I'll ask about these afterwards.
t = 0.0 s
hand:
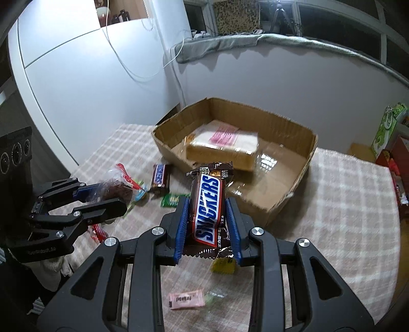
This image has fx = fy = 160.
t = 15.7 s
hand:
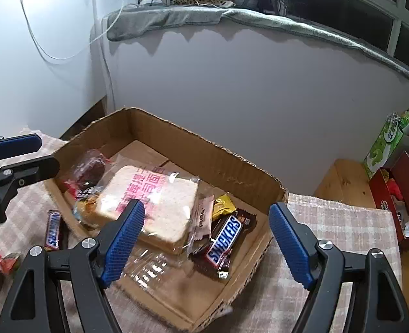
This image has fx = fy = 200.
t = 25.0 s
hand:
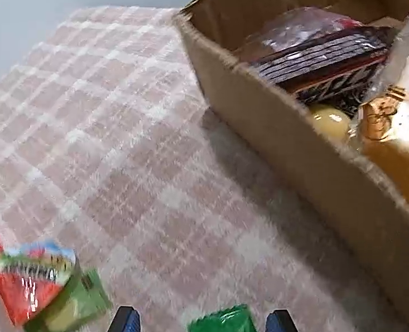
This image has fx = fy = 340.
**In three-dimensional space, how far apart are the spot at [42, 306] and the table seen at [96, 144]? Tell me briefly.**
Best guess: 10.7 centimeters.

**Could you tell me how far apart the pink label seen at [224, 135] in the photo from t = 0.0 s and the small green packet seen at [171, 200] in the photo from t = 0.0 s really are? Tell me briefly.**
Roughly 13.8 centimeters.

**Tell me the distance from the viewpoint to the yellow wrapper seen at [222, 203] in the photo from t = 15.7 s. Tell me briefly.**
About 21.7 centimeters from the camera.

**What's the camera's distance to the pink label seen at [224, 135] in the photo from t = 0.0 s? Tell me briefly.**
26.2 centimeters, roughly.

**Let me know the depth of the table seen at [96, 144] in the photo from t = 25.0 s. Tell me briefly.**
20.7 centimeters, roughly.

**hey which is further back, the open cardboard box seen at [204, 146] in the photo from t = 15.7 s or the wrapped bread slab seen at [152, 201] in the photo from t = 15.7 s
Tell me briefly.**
The open cardboard box is deeper.

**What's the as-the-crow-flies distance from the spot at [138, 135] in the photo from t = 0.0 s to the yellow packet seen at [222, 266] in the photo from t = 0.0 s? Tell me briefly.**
Close to 39.2 centimeters.

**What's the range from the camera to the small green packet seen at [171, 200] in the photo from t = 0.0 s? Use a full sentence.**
The small green packet seen at [171, 200] in the photo from t = 0.0 s sits about 24.3 centimeters away.

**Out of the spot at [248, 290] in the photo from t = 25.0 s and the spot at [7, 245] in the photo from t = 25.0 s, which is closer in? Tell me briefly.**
The spot at [248, 290] in the photo from t = 25.0 s.

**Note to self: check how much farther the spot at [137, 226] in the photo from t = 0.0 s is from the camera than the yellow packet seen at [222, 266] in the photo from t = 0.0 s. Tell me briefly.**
It's 6.4 centimeters farther away.

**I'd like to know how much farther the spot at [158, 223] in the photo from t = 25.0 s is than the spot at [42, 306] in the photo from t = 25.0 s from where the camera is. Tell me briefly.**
Around 3.0 centimeters deeper.

